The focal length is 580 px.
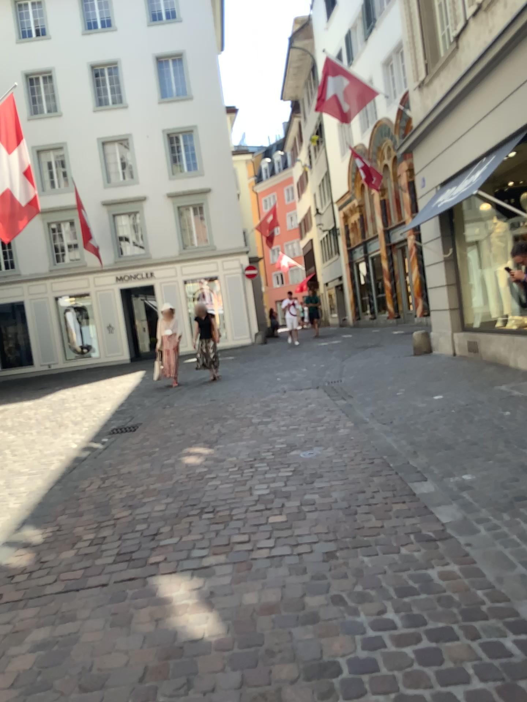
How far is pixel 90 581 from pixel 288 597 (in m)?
1.10

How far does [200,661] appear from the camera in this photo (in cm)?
214

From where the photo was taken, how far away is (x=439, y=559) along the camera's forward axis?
2.77 meters

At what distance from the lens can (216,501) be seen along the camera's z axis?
3.92m

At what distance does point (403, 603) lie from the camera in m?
2.40

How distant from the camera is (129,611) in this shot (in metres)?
2.58

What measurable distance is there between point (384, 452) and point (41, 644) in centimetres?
304

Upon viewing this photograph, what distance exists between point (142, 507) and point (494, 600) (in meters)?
2.44

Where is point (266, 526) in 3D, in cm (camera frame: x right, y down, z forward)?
(1, 103, 338)

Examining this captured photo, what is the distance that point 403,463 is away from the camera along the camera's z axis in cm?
440

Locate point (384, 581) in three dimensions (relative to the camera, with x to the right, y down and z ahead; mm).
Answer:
(534, 1037, 2598)

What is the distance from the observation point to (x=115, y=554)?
10.8ft

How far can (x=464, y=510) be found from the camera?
3.35 metres

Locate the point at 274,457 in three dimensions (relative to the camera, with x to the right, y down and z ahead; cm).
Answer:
(8, 91, 488)

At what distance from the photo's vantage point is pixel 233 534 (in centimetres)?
331
